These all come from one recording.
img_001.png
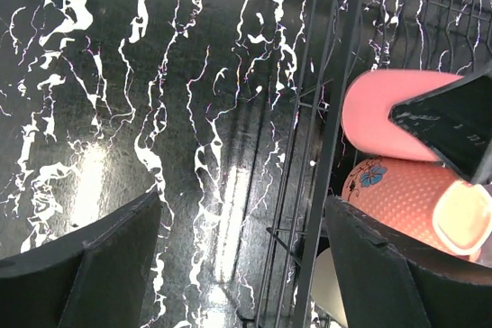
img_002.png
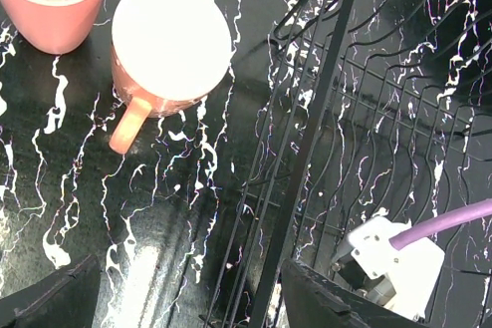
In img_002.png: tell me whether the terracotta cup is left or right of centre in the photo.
left

